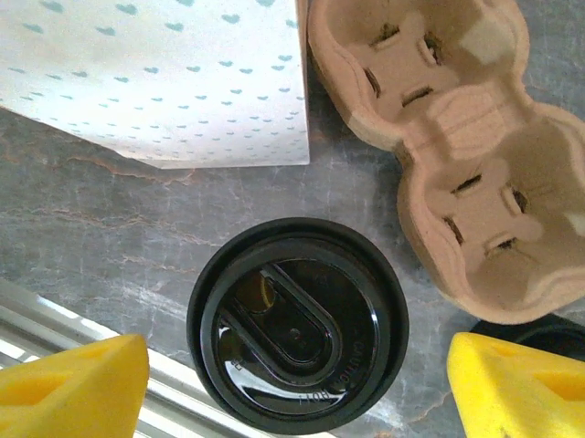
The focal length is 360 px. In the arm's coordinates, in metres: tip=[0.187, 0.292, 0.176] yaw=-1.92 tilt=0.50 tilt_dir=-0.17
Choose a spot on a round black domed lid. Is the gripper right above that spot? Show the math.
Round black domed lid: at (297, 317)
Where the gripper would land: (307, 315)
Offset right in the picture ≈ -0.004 m
Offset up in the picture ≈ -0.001 m
Picture right, in the arm's axes = (cos(yaw), sin(yaw)) = (cos(-1.92), sin(-1.92)) = (-0.342, -0.940)
Picture up, in the arm's axes = (-sin(yaw), cos(yaw)) = (0.940, -0.342)
Move = offset right × picture right + offset up × picture up = -0.004 × (-0.342, -0.940) + (-0.001) × (0.940, -0.342) = (0.000, 0.004) m
New position = tip + move = (0.187, 0.292) + (0.000, 0.004) = (0.187, 0.296) m
Distance to move = √(0.000² + 0.004²) = 0.004 m
Lined up (within 0.02 m)? 0.004 < 0.02, so yes
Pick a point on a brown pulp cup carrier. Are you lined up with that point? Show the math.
Brown pulp cup carrier: at (421, 75)
Where the gripper would land: (307, 315)
Offset right in the picture ≈ 0.067 m
Offset up in the picture ≈ 0.130 m
Picture right, in the arm's axes = (cos(yaw), sin(yaw)) = (cos(-1.92), sin(-1.92)) = (-0.342, -0.940)
Picture up, in the arm's axes = (-sin(yaw), cos(yaw)) = (0.940, -0.342)
Move = offset right × picture right + offset up × picture up = 0.067 × (-0.342, -0.940) + 0.130 × (0.940, -0.342) = (0.099, -0.107) m
New position = tip + move = (0.187, 0.292) + (0.099, -0.107) = (0.286, 0.185) m
Distance to move = √(0.099² + (-0.107)²) = 0.146 m
Lined up (within 0.02 m)? 0.146 ≥ 0.02, so no
